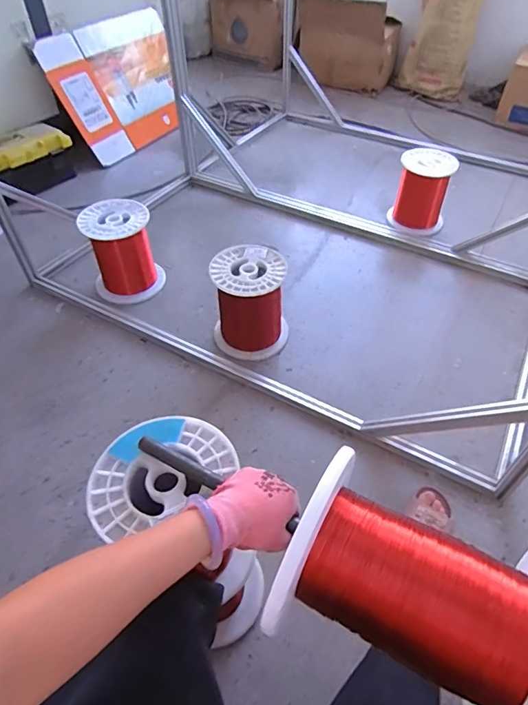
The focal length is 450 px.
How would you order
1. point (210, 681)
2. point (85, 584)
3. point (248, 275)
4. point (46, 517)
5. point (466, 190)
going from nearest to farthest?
point (85, 584) < point (210, 681) < point (46, 517) < point (248, 275) < point (466, 190)

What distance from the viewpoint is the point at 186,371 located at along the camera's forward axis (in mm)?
1197

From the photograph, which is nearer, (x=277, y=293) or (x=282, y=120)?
(x=277, y=293)

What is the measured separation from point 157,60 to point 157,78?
12.1 cm

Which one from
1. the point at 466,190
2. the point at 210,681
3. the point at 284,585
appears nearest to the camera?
the point at 284,585

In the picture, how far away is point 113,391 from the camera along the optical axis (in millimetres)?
1152

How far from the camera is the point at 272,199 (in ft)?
5.775

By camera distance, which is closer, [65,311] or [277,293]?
[277,293]

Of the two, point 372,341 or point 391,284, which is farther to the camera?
point 391,284

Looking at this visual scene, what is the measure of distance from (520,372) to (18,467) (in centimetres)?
124.2

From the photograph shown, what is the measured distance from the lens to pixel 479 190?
5.727 ft

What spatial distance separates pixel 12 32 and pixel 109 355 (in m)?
1.380

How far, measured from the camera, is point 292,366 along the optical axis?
120.6 centimetres

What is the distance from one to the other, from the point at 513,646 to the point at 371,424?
2.192ft

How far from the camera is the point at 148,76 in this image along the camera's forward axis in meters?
2.078

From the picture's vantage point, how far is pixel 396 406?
1.088 m

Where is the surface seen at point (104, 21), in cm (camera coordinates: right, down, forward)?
(-65.8, -138.0, 190.3)

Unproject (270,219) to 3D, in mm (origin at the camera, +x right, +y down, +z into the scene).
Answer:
(29, -497, 1678)

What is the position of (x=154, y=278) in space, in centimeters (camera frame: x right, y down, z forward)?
(-33.5, -22.7, 140.2)

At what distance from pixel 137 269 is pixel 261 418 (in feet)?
1.954

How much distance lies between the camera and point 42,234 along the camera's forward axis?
1511 mm

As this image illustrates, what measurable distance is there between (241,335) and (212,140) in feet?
3.419

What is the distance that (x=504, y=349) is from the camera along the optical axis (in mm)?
1210
